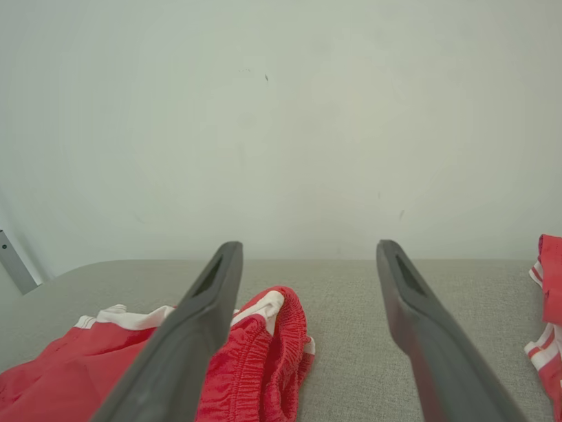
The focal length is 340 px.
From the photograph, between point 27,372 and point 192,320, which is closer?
point 192,320

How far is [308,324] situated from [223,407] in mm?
129

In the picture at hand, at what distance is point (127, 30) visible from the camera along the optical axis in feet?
1.912

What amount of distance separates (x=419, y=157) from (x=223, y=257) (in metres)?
0.438

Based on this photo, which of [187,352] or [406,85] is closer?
[187,352]

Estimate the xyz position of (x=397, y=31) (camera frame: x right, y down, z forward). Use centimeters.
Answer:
(15.0, -23.1, 41.8)

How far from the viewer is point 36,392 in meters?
0.286

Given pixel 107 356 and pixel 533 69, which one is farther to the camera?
pixel 533 69

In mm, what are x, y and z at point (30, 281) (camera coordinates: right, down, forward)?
(-705, 201, 1009)

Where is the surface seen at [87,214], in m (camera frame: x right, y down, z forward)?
(-0.455, 0.009, 0.840)

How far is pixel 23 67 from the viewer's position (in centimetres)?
71.6

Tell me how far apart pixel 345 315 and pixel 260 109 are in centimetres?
36.0

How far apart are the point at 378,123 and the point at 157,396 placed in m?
0.471

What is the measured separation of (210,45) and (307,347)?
1.533 ft

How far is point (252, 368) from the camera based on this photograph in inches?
8.59

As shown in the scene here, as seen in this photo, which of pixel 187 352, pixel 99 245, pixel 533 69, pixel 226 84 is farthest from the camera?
pixel 99 245

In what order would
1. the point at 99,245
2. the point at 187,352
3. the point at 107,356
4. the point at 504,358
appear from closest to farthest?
the point at 187,352 < the point at 504,358 < the point at 107,356 < the point at 99,245

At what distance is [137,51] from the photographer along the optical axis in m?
0.593

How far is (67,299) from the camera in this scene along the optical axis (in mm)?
506

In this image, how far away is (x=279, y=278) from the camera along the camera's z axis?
41.5 cm

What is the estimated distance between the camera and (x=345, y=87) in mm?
474

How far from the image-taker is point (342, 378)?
0.809 feet

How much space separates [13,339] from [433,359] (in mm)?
532
